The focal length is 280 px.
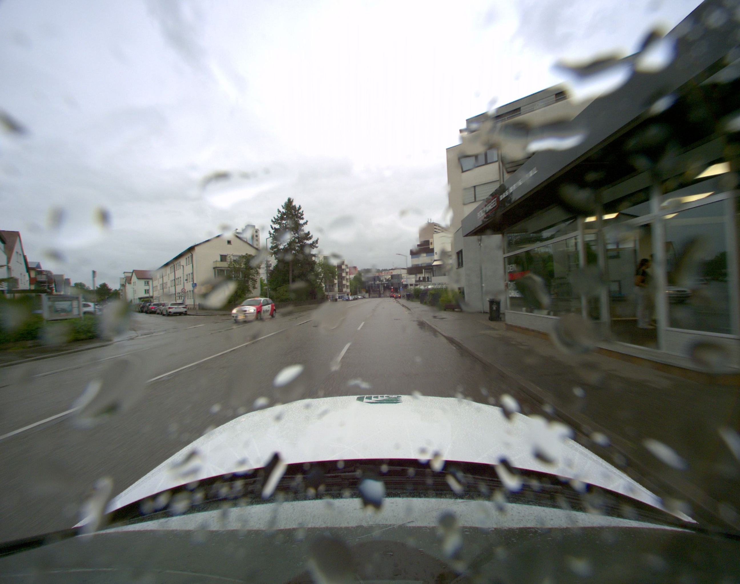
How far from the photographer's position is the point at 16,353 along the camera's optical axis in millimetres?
10411

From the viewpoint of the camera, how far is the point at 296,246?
136 ft

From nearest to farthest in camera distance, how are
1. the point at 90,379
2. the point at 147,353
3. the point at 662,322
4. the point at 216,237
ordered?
the point at 662,322, the point at 90,379, the point at 147,353, the point at 216,237

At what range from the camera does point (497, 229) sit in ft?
29.9

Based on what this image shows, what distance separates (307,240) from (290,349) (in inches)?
1466

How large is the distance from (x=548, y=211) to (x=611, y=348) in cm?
371

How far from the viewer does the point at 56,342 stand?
11.1 meters

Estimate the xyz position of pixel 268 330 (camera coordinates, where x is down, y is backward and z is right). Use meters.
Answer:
(1.68, -11.79, -4.54)

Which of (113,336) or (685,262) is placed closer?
(685,262)

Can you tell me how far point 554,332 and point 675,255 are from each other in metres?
2.68

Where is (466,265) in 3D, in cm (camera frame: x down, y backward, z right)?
(-176, -2015, 665)

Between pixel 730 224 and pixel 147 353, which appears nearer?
pixel 730 224

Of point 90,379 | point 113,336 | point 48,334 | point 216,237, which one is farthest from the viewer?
point 216,237

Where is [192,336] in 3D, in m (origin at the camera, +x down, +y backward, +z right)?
(1.88, -11.36, -7.48)

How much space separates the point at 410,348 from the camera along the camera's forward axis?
23.9 ft

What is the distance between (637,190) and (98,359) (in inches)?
515

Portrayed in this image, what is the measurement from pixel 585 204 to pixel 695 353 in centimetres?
358

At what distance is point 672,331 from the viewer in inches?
166

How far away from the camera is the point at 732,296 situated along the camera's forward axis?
11.5ft

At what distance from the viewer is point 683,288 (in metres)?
4.45

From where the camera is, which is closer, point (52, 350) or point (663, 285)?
point (663, 285)

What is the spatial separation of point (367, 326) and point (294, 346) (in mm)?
4897

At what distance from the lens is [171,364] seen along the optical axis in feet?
20.2
